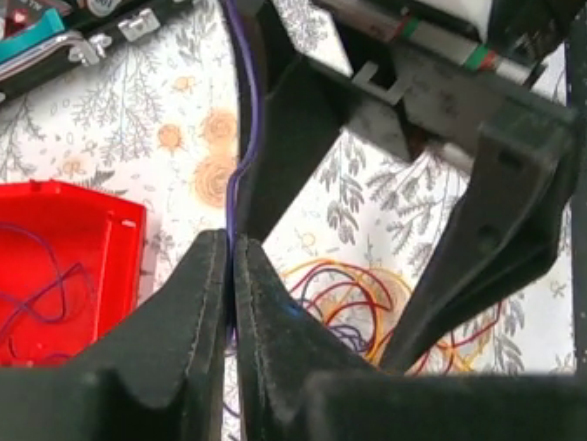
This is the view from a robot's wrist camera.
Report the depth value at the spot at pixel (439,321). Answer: 24.9 cm
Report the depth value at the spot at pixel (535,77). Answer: 20.0 cm
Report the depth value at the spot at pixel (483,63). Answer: 19.7 cm
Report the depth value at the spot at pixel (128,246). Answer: 45.5 cm
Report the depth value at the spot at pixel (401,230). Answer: 46.6 cm
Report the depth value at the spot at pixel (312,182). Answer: 48.4 cm
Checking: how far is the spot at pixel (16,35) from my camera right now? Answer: 53.1 cm
